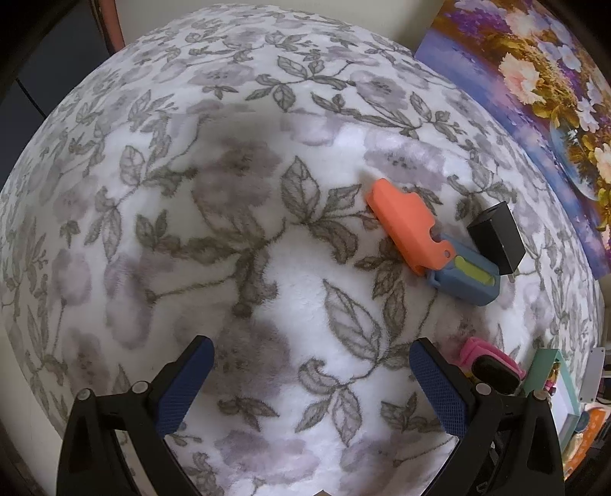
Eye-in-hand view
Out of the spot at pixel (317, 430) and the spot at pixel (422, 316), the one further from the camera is the spot at pixel (422, 316).
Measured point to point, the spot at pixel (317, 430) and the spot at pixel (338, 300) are 8.6 centimeters apart.
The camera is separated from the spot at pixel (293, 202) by 14.8 centimeters.
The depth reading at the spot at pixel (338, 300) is 14.0 centimeters.
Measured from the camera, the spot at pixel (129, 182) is 13.6 centimeters away.
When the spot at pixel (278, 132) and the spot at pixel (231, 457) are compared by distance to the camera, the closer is the spot at pixel (231, 457).
